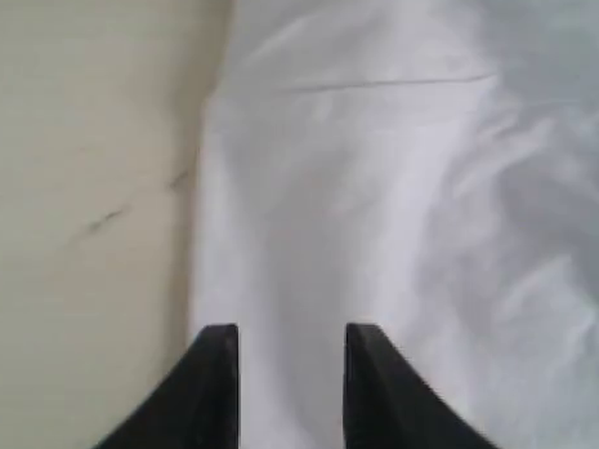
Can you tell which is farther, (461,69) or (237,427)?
(461,69)

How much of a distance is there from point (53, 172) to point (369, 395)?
154 millimetres

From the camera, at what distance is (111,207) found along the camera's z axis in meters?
0.215

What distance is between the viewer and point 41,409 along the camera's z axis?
8.53 inches

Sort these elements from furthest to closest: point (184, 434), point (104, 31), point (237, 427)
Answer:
point (104, 31) → point (237, 427) → point (184, 434)

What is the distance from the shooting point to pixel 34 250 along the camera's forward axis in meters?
0.212

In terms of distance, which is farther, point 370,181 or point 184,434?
point 370,181

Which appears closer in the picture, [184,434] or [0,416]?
[184,434]

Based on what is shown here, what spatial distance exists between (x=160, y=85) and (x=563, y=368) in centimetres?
18.1

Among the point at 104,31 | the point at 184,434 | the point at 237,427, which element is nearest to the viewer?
the point at 184,434

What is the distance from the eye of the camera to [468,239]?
235 mm

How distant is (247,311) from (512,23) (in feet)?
0.462

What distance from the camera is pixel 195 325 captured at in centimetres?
22.2

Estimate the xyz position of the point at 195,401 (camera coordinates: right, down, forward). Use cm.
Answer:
(-1.4, 2.4, 8.7)

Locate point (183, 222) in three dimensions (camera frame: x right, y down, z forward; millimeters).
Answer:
(-40, -1, 219)

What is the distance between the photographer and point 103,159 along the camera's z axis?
21.3cm

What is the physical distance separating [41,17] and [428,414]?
0.184 m

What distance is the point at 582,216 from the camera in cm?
24.2

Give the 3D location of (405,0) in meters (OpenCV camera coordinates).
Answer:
(0.037, -0.079, 0.224)

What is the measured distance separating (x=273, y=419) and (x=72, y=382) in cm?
7.1

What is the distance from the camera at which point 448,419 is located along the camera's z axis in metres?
0.084

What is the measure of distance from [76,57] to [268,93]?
0.213 feet

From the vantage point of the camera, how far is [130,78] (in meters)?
0.212
